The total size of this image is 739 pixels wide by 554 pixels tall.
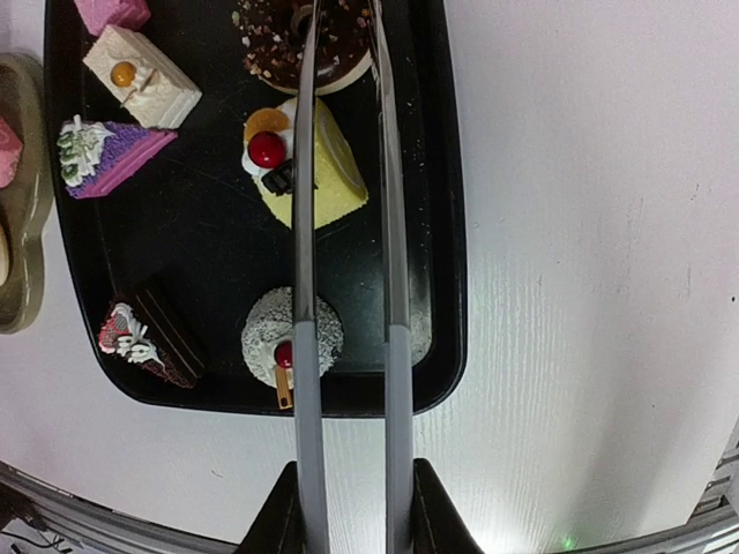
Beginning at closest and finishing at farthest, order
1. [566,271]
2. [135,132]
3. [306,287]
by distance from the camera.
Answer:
[306,287], [135,132], [566,271]

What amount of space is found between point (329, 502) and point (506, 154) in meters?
0.274

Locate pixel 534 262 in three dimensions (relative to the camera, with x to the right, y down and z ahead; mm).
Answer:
(90, -8, 195)

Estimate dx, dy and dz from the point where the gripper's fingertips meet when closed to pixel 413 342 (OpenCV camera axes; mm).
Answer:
(30, -16, 123)

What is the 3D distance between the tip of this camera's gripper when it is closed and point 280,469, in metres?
0.202

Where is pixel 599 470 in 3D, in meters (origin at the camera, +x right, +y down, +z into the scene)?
(0.173, 0.140, 0.229)

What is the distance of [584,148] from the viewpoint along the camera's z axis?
17.3 centimetres

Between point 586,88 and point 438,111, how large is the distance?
82 mm

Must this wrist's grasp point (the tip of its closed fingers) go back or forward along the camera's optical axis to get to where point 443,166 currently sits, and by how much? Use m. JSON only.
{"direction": "forward", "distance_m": 0.078}

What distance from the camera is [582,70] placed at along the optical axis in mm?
161

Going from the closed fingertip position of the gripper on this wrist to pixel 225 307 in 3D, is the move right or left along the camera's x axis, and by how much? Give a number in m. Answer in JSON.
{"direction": "left", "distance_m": 0.081}

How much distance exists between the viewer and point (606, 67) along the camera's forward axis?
0.158m

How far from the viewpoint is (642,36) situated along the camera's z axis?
0.485 ft

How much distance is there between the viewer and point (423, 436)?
0.237m

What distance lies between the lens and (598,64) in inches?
6.24

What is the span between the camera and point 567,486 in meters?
0.236

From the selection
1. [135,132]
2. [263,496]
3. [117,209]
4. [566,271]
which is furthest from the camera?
[263,496]

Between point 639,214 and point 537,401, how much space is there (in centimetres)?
12.5

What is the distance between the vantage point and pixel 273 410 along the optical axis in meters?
0.218

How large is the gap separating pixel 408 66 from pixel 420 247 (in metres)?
0.092

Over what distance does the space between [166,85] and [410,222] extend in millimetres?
140

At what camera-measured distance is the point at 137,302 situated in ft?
0.683

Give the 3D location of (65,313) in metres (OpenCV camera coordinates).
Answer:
(-0.237, 0.028, 0.256)

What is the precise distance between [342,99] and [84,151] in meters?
0.143

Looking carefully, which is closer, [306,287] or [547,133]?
[306,287]

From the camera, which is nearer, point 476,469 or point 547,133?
point 547,133

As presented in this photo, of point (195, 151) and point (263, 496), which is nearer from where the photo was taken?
point (195, 151)
